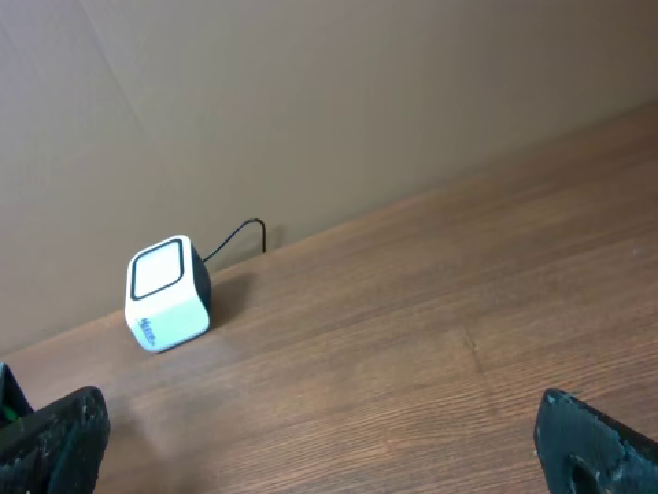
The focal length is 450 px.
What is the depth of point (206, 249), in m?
0.67
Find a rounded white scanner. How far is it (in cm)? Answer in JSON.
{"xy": [169, 280], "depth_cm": 52.0}
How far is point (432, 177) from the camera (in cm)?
62.3
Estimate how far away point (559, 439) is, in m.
0.09
